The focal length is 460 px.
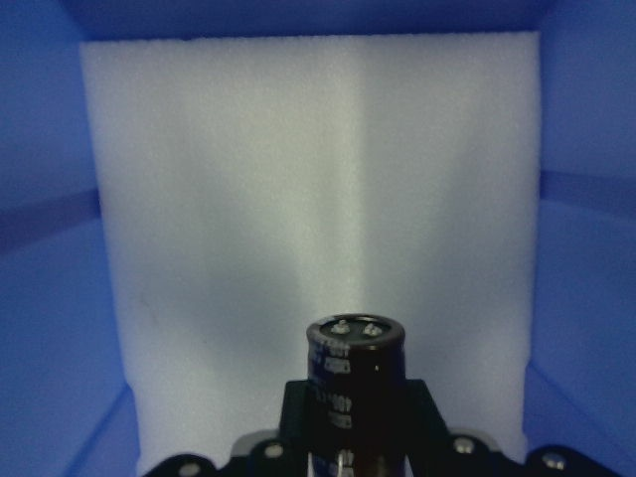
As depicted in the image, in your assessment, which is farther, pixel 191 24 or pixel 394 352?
pixel 191 24

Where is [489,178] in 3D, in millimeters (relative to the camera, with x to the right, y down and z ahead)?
(73, -25, 203)

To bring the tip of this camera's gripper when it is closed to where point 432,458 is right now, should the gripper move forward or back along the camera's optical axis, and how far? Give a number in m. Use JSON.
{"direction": "back", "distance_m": 0.053}

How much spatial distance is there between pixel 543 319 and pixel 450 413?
0.209 feet

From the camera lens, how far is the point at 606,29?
160mm

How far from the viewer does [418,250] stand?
0.681 feet

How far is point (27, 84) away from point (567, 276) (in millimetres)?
215

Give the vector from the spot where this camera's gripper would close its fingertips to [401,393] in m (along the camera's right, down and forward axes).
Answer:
(0.012, -0.014, -0.025)

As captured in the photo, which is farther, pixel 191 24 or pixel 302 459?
pixel 191 24

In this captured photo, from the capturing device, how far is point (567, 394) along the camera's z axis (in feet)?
0.644

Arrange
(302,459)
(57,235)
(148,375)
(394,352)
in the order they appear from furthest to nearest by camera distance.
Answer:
(148,375)
(57,235)
(394,352)
(302,459)

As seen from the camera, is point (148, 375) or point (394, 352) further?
point (148, 375)

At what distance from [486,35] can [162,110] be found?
5.45 inches

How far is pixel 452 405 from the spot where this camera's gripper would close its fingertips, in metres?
0.086

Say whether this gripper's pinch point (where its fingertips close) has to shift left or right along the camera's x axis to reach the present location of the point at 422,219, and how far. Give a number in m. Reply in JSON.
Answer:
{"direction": "right", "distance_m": 0.033}

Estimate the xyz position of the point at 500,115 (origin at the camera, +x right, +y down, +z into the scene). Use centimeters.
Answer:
(7.6, -5.2, 19.8)

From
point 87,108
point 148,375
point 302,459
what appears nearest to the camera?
point 302,459

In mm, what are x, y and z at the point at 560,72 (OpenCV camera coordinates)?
(96, -66, 186)

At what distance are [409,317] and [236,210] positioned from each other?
0.093 metres

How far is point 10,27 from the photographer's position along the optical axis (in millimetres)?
141

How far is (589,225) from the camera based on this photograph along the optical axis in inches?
6.97

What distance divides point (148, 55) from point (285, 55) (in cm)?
5.5

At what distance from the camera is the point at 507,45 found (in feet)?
0.633

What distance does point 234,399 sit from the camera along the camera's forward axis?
0.216m

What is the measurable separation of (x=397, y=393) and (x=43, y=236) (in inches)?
5.08

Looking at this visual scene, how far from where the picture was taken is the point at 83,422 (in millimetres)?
180

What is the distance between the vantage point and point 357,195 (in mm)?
201
